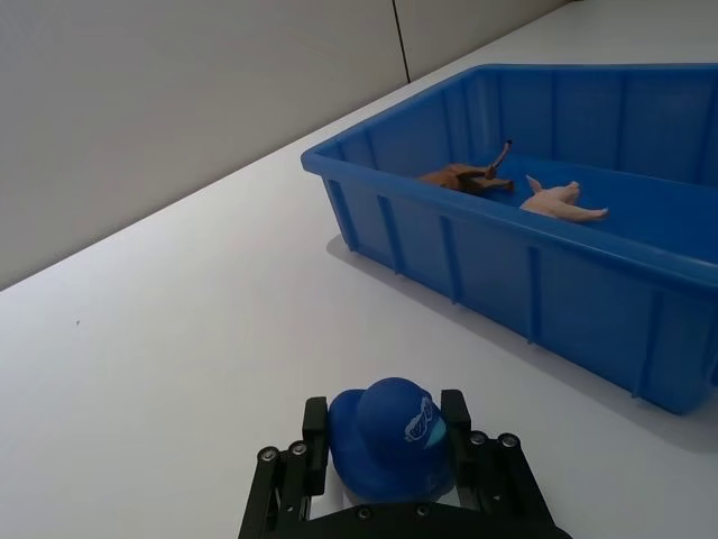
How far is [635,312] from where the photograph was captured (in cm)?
14.9

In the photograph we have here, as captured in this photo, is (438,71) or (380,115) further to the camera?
(438,71)

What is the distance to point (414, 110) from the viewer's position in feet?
1.007

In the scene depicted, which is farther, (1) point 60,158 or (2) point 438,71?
(2) point 438,71

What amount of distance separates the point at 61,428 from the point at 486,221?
24.7cm

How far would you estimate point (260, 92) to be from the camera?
504 mm

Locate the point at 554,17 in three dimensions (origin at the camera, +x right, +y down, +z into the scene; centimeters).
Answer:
(32.7, -41.4, 73.9)

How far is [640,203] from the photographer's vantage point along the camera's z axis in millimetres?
263

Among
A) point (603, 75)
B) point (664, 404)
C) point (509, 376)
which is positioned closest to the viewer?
point (664, 404)

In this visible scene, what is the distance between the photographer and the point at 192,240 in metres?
0.382

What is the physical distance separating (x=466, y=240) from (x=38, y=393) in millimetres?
270

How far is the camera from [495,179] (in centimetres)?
31.7

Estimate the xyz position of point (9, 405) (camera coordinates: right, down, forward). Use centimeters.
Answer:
(-21.3, 8.7, 26.6)

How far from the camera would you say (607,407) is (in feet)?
0.574

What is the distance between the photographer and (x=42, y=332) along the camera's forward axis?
0.323 metres

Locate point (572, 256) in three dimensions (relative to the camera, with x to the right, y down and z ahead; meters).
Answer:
(0.072, -0.002, 0.150)

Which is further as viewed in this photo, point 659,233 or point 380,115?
point 380,115

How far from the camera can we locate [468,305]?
23.8cm

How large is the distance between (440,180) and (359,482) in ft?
0.678

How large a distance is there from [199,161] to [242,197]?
0.300 ft

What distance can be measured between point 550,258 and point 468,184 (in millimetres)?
152

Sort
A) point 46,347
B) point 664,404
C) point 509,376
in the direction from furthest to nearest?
point 46,347 → point 509,376 → point 664,404

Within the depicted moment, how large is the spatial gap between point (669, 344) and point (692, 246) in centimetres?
11.2
